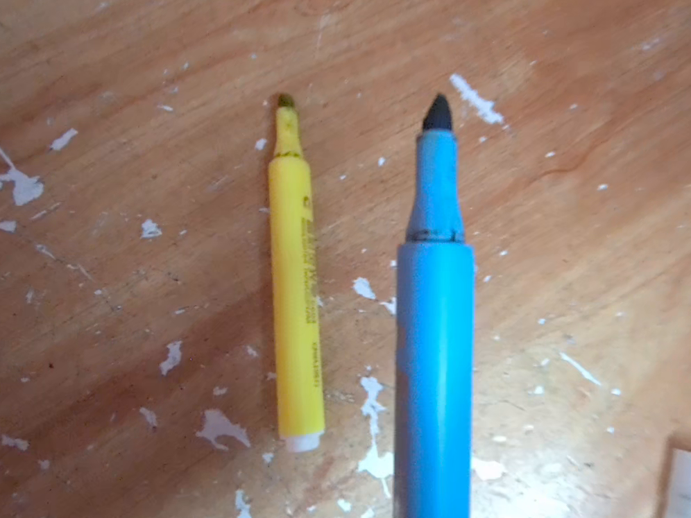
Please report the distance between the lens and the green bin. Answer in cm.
Not in the image

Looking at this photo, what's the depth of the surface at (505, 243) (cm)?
~18.9 centimetres

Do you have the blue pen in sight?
Yes

